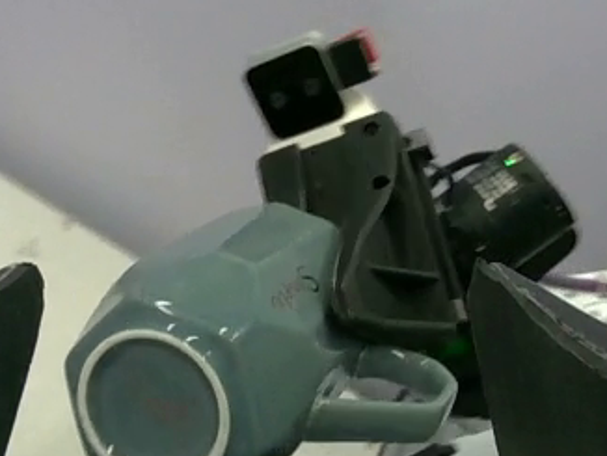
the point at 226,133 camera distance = 33.8 inches
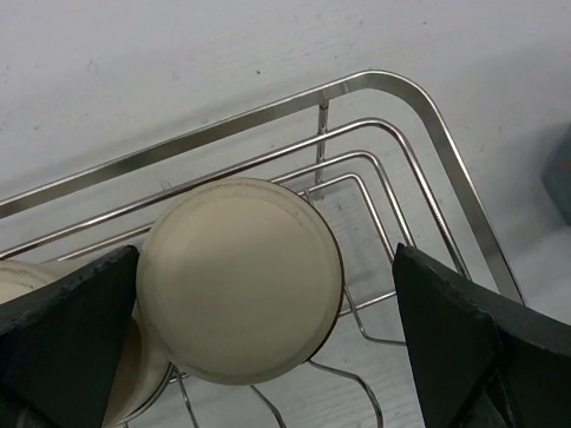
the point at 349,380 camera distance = 9.6 inches
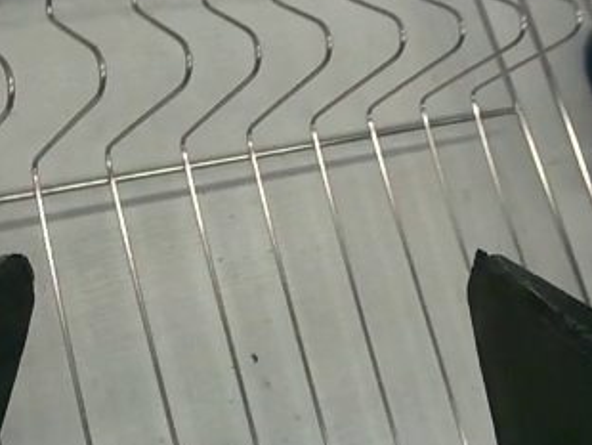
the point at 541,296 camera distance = 4.8 inches
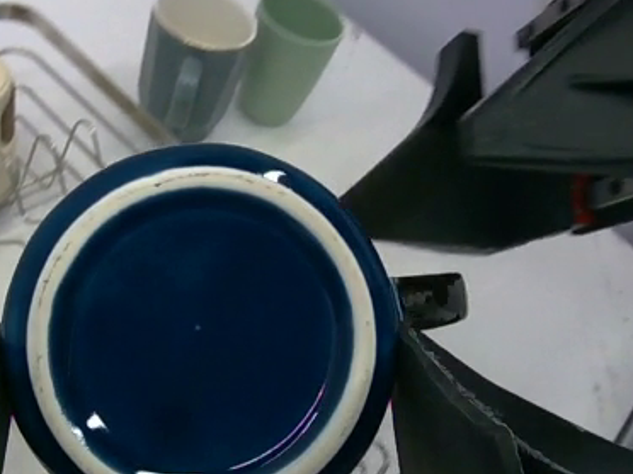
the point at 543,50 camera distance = 7.4 inches
